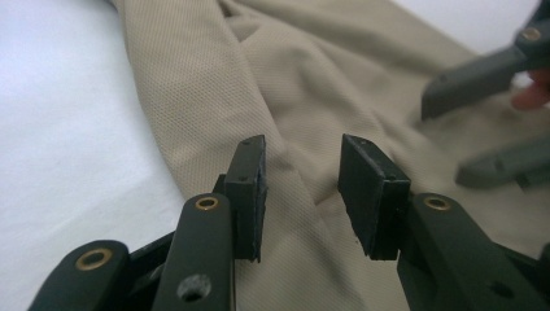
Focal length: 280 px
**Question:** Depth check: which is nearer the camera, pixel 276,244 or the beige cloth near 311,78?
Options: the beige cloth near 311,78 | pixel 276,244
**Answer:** pixel 276,244

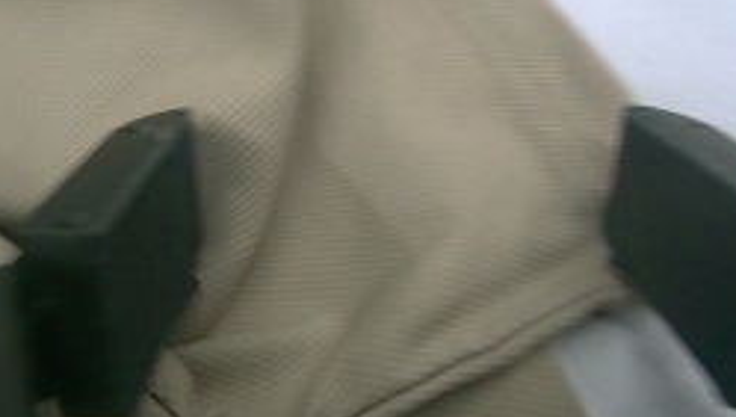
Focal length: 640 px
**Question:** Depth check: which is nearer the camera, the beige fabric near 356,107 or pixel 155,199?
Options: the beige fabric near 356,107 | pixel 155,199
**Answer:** pixel 155,199

